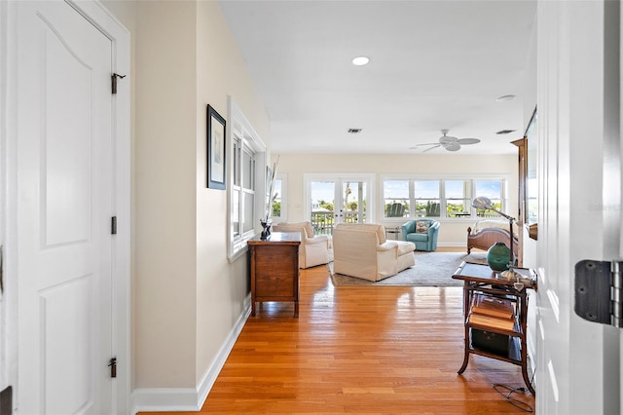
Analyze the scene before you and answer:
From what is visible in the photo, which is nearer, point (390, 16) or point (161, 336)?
point (161, 336)

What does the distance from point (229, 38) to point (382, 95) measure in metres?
2.23

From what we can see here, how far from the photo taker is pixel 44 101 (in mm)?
1185

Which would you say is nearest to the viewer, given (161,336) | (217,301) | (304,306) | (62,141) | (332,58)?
(62,141)

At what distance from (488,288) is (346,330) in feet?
4.35

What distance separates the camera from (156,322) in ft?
5.83

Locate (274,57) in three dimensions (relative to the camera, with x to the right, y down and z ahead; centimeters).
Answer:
(-37, -146, 299)

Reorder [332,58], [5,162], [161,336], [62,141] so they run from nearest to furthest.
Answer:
[5,162] < [62,141] < [161,336] < [332,58]

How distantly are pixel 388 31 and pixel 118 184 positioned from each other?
2.32 metres

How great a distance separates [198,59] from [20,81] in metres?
0.92

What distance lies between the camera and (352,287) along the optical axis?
432 cm

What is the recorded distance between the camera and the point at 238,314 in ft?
9.46

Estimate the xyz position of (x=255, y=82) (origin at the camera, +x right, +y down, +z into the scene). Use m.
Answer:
(-0.65, -1.45, 3.55)

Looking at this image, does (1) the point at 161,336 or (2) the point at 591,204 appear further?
(1) the point at 161,336

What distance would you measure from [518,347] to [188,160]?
260cm

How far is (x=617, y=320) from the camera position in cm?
36

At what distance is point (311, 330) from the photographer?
287 centimetres

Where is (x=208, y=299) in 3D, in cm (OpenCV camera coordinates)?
(-67, 60, 201)

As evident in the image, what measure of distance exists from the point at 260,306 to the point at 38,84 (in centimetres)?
284

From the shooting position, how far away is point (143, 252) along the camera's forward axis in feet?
5.79

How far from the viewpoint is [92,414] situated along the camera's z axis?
1484mm

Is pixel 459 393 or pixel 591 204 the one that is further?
pixel 459 393

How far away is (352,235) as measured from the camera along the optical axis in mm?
4844
